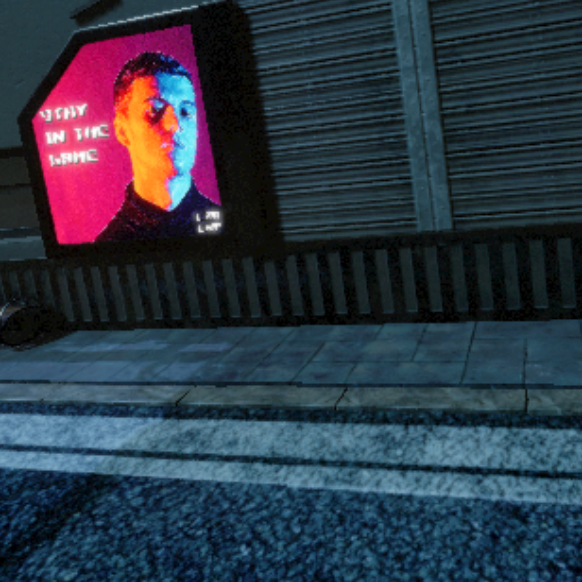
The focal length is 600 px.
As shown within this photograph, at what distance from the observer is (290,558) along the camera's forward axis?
2975 millimetres

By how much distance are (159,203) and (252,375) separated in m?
2.13

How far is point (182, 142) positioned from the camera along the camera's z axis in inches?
226

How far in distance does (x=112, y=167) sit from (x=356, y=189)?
8.33 feet

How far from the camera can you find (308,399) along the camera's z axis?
4394 millimetres

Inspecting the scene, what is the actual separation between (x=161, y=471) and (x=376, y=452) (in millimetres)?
1295

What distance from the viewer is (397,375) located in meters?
4.44

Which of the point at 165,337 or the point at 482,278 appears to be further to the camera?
the point at 165,337

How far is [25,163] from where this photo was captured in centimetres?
698

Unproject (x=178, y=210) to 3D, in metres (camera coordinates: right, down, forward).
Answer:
(-1.06, -0.82, 5.99)

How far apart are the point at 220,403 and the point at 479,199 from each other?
2.56m

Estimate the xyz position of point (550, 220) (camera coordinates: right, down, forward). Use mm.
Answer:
(2093, -575, 4615)

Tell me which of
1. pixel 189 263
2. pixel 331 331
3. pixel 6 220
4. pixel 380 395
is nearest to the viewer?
pixel 380 395

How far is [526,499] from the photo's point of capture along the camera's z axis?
300cm

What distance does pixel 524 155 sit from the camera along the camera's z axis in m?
4.53

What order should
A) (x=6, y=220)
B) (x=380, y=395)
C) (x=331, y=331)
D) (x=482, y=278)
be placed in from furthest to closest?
(x=6, y=220)
(x=331, y=331)
(x=482, y=278)
(x=380, y=395)

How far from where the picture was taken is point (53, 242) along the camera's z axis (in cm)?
656

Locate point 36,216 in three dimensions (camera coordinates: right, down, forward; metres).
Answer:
(-2.82, -0.90, 7.14)

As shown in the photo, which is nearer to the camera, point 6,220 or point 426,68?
point 426,68

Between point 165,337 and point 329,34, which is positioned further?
point 165,337

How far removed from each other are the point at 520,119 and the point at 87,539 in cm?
395

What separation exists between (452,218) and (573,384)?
169cm

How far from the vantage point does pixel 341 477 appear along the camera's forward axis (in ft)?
11.4
